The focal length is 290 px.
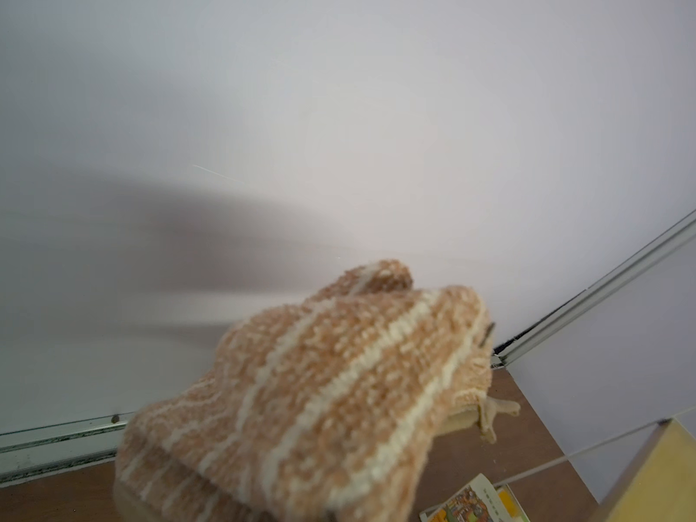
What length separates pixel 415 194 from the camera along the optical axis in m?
0.254

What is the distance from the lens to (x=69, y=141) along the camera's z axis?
5.64 inches

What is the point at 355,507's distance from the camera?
0.060 meters

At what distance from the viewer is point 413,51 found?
179 mm

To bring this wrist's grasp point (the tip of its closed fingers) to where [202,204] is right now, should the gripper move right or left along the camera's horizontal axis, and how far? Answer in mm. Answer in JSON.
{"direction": "left", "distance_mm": 93}

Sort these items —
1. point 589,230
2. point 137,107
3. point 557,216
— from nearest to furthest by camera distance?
point 137,107
point 557,216
point 589,230

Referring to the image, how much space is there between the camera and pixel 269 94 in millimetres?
162

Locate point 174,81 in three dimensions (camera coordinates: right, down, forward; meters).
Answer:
(-0.087, -0.084, 0.147)

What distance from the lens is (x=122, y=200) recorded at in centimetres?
17.0

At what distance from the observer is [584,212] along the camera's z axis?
15.44 inches

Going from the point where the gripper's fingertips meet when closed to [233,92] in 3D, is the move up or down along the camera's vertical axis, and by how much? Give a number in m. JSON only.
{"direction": "up", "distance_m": 0.137}

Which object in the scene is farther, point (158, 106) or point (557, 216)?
point (557, 216)

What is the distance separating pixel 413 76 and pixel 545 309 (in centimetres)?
63.4

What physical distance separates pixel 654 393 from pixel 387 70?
71.9 centimetres

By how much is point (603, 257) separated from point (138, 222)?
0.689 metres

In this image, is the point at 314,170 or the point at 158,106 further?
the point at 314,170

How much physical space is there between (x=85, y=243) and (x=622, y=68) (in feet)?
1.358

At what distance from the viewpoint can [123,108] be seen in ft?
0.468

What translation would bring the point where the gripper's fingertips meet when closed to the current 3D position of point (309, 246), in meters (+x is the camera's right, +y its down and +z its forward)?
(-0.031, -0.065, 0.160)

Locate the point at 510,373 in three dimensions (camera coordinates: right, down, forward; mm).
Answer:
(397, 261, 720)

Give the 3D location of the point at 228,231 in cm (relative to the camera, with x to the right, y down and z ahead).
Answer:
(-8.8, -2.0, 21.2)

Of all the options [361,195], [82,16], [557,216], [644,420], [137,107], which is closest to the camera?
[82,16]

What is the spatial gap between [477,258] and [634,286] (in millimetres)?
442

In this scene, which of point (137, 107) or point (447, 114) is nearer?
point (137, 107)

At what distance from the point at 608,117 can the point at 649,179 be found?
17.8 centimetres

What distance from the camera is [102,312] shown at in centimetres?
22.0

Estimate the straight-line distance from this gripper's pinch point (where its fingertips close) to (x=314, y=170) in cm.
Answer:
15.9
